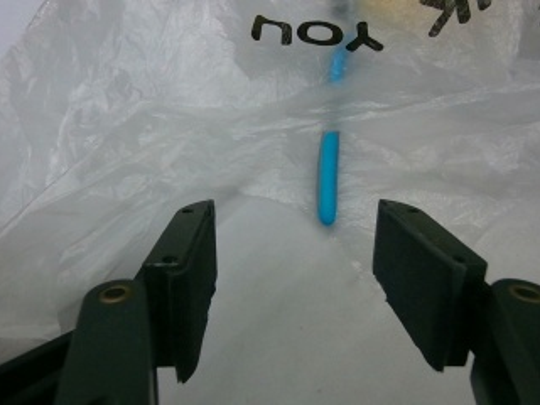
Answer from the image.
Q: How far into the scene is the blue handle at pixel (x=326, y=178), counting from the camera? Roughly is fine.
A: 7 inches
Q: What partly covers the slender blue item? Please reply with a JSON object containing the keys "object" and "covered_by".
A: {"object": "slender blue item", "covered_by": "translucent plastic bag"}
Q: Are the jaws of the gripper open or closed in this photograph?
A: The jaws of the gripper are open.
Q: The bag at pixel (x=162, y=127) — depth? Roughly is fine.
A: 8 inches
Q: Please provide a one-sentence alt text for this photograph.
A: Two dark gripper jaws face a translucent plastic bag with dark printed lettering and a slender blue item partly beneath it.
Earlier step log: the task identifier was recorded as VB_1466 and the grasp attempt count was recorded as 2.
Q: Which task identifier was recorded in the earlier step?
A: The task identifier recorded in the earlier step was VB_1466.
